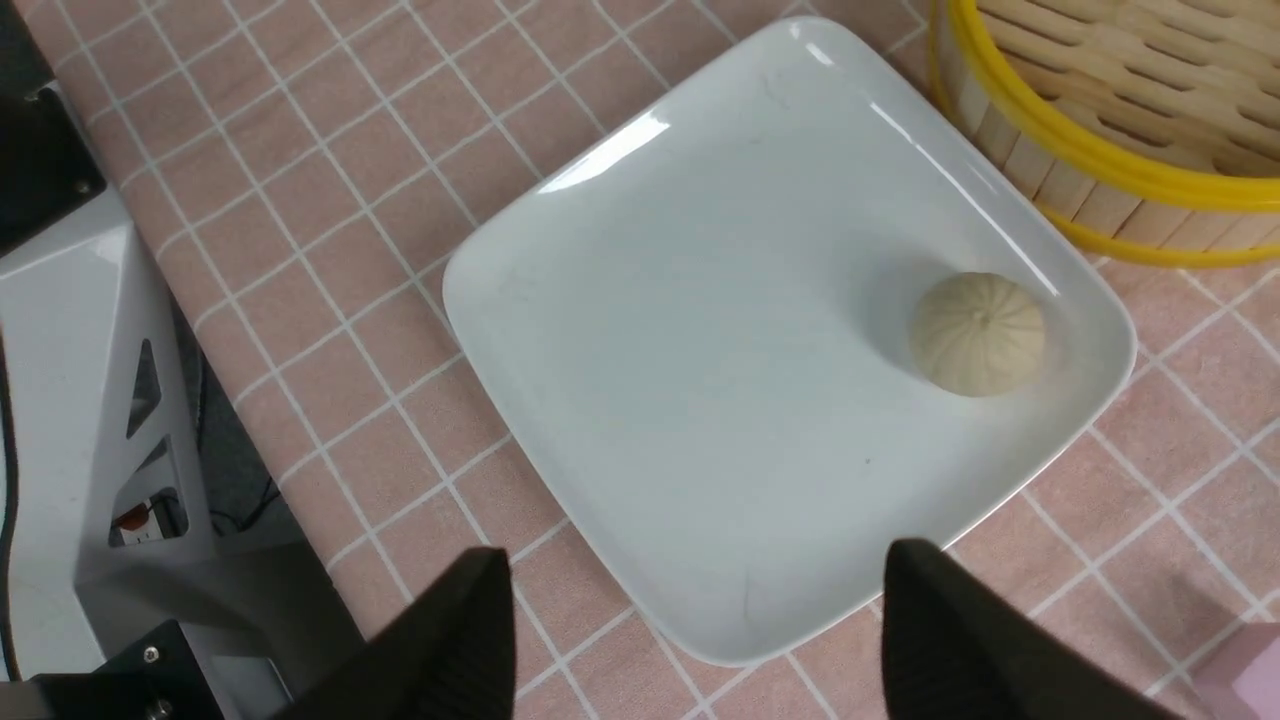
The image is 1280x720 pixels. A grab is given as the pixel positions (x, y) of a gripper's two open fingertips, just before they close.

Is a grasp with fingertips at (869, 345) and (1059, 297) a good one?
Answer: Yes

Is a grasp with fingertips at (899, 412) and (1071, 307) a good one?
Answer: Yes

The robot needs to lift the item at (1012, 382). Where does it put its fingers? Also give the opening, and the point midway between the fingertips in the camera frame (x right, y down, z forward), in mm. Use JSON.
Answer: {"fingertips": [[890, 305], [1058, 385]], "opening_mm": 76, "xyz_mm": [134, -14, 389]}

